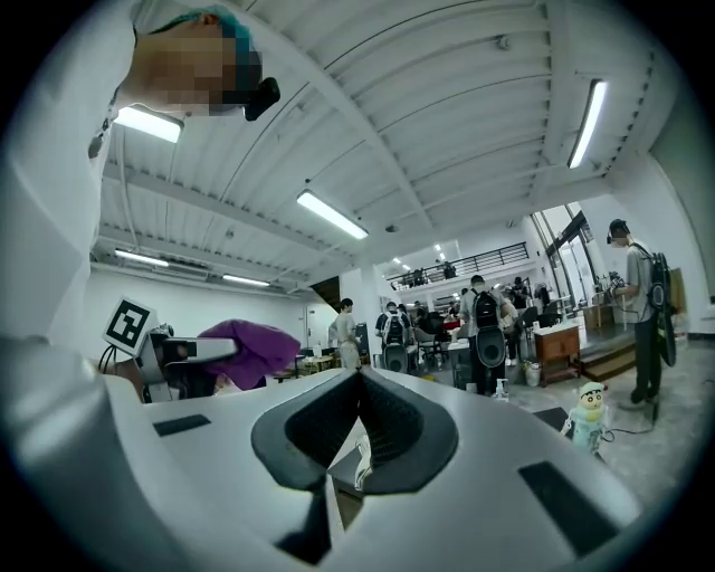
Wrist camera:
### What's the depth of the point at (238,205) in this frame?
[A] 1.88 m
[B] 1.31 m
A

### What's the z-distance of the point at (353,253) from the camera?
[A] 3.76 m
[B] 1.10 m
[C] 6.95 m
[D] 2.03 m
A

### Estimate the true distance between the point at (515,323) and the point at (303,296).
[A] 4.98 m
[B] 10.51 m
A

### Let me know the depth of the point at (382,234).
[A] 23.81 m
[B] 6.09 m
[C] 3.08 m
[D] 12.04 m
C

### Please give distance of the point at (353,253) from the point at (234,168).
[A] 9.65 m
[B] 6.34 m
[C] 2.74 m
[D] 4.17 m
C

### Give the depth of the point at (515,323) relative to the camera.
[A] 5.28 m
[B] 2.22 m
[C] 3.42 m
B

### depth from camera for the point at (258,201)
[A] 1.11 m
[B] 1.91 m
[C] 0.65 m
B

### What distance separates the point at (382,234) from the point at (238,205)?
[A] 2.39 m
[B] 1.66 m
A

